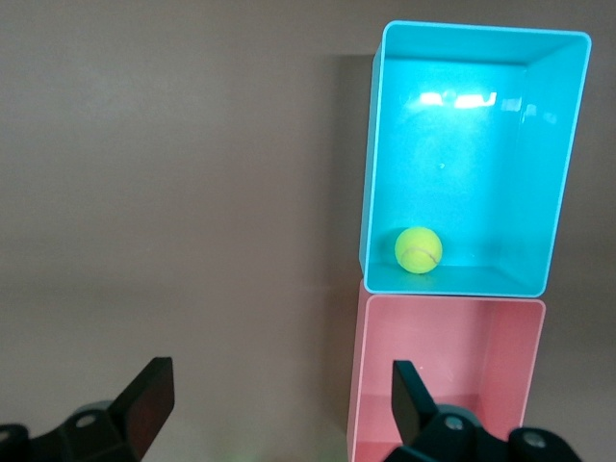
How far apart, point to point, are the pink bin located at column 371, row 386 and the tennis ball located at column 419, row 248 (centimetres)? approx 25.9 centimetres
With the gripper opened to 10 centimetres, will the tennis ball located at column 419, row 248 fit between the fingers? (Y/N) Y
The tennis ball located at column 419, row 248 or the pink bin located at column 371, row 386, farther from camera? The pink bin, I'd say.
